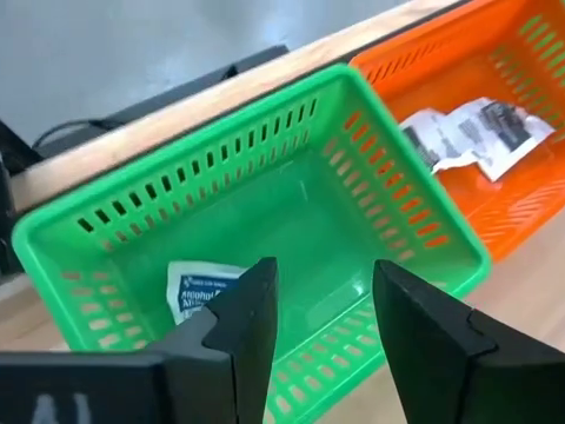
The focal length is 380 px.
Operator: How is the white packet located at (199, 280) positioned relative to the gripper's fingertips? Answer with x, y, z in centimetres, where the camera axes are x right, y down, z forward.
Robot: (-5.7, 1.2, 7.2)
